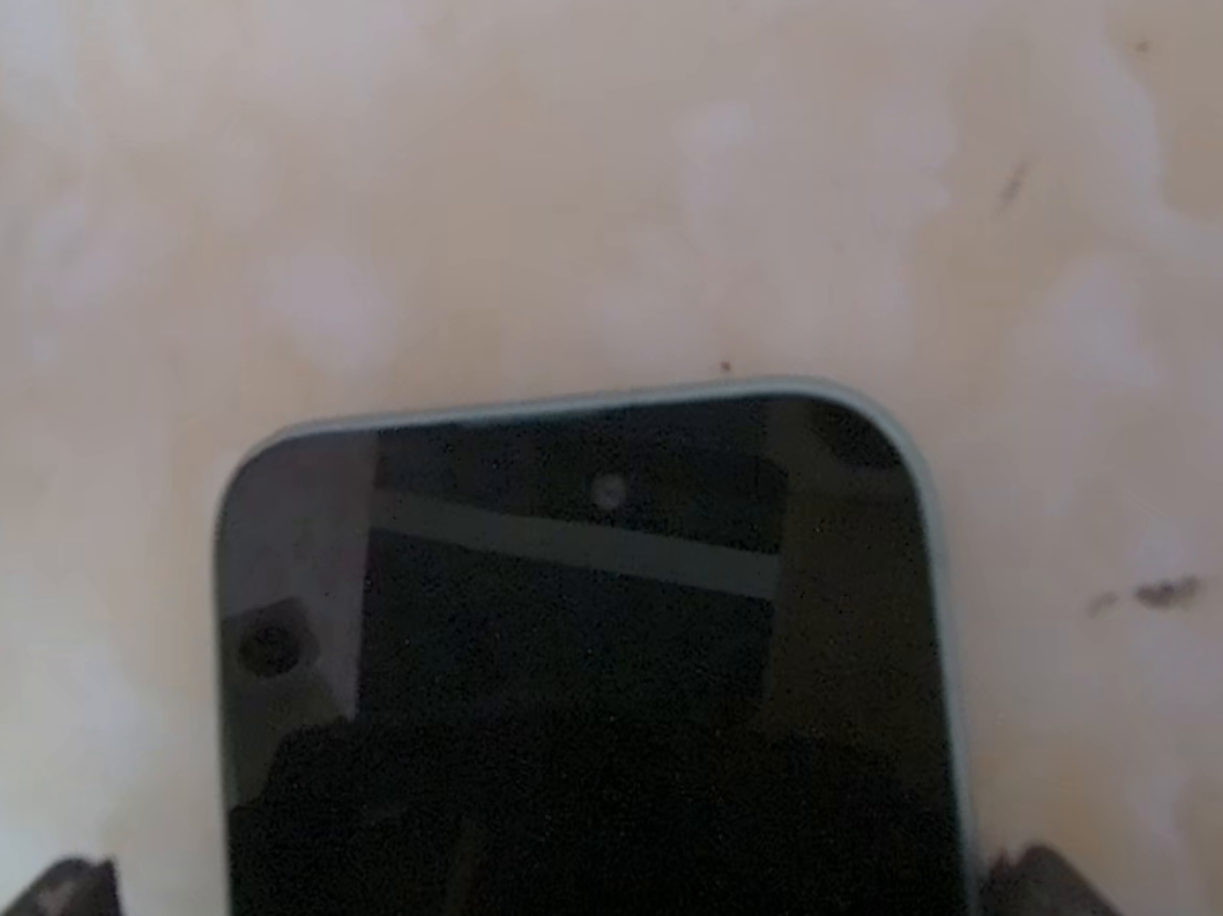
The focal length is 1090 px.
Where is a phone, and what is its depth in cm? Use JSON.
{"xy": [601, 859], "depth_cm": 10.2}
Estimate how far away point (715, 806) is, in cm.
10.0
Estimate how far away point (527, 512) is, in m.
0.106
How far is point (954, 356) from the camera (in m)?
0.103
